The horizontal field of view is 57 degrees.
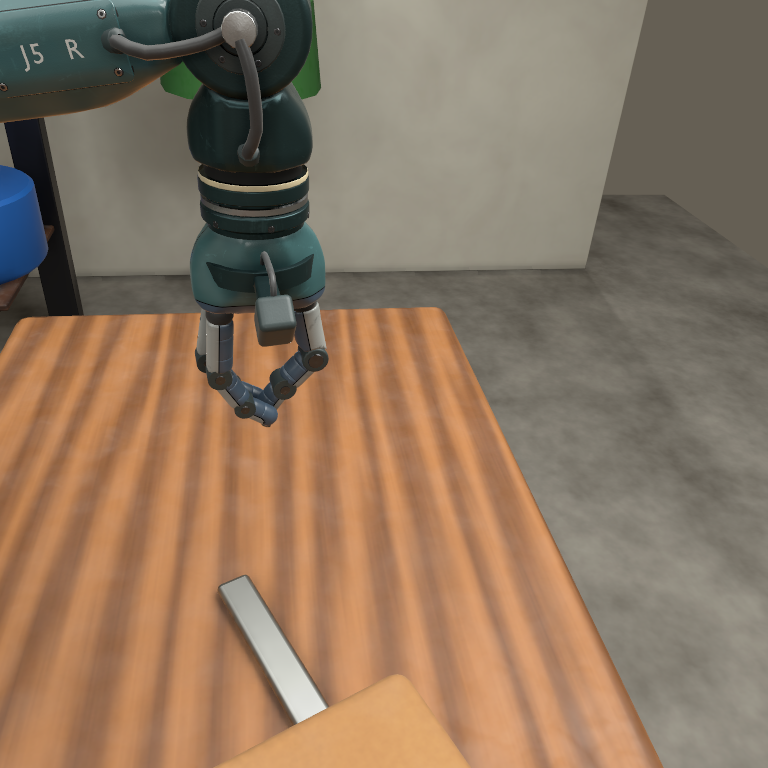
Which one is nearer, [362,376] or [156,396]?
[156,396]

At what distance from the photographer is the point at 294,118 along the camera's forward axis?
34.9 centimetres

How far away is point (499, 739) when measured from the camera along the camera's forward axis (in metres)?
0.603

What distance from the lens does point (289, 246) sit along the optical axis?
387 mm

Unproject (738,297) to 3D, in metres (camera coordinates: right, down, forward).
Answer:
(1.598, -0.390, 3.189)

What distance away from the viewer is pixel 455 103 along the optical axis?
2825mm

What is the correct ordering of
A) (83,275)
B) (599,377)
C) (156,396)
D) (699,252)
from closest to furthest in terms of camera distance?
1. (156,396)
2. (599,377)
3. (83,275)
4. (699,252)

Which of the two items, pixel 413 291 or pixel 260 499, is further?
pixel 413 291

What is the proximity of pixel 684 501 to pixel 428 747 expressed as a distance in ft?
6.000

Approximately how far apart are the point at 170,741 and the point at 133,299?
2490 mm

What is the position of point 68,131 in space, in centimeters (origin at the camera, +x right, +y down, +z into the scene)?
(-118.5, -94.8, 265.6)

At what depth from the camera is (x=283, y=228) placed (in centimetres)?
37.7

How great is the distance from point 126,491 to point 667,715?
1.241 m

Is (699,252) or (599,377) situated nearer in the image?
(599,377)

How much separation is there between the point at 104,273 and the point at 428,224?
1.399 meters

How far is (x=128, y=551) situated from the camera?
2.466 feet

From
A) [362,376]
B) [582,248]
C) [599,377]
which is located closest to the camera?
[362,376]

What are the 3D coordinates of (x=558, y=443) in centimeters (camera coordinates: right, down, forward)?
(54.8, 18.7, 222.3)

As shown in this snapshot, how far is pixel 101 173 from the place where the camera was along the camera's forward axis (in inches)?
108.65

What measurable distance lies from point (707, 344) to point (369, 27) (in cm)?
178.4

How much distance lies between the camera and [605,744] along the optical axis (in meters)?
0.605

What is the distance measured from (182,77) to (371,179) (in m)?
0.992

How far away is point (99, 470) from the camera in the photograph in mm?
854
